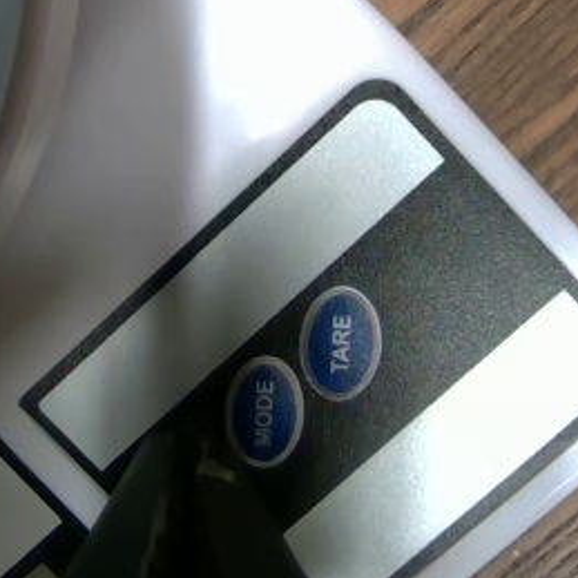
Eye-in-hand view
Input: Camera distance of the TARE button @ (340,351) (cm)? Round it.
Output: 10 cm
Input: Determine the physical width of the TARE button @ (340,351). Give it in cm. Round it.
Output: 1 cm
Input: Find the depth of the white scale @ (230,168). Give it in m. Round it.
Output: 0.10 m
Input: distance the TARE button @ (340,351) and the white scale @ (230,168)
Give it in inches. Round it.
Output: 1 in
